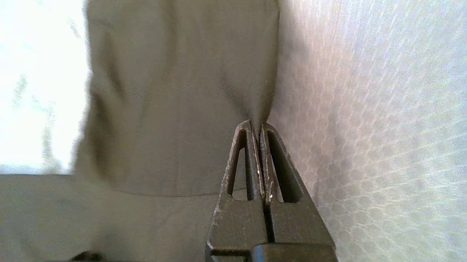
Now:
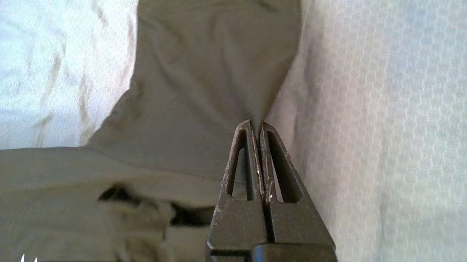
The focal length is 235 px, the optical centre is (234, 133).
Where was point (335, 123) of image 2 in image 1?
[372, 193]
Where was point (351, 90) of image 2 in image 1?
[396, 147]
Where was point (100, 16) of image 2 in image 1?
[74, 27]
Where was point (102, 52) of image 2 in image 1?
[73, 71]
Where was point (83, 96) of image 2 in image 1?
[48, 124]
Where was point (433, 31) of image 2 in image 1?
out of view
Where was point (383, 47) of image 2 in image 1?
[447, 87]
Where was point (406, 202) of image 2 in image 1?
out of view
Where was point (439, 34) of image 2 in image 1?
out of view
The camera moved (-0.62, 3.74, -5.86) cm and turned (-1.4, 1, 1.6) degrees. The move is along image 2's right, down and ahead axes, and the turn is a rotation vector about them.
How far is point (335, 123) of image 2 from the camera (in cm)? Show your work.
Match in image 1: (372, 193)
Lens distortion: small
Without the rotation = (372, 193) rotated by (1.4, -1, -1.6) degrees = (367, 183)
Parallax in y = 183 - 123 = 60 px
Pixels from centre = 183 - 133 = 50 px
Depth = (focal length * move down - pixels from centre * move ahead) / parallax = (235 * 3.74 - 50 * (-5.86)) / 60 = (878.9 - (-293)) / 60 = 1171.9 / 60 = 19.5 cm
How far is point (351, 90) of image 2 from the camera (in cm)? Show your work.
Match in image 1: (396, 147)
Lens distortion: small
Without the rotation = (396, 147) rotated by (1.4, -1, -1.6) degrees = (390, 137)
Parallax in y = 137 - 90 = 47 px
Pixels from centre = 137 - 133 = 4 px
Depth = (focal length * move down - pixels from centre * move ahead) / parallax = (235 * 3.74 - 4 * (-5.86)) / 47 = (878.9 - (-23.44)) / 47 = 902.34 / 47 = 19.2 cm
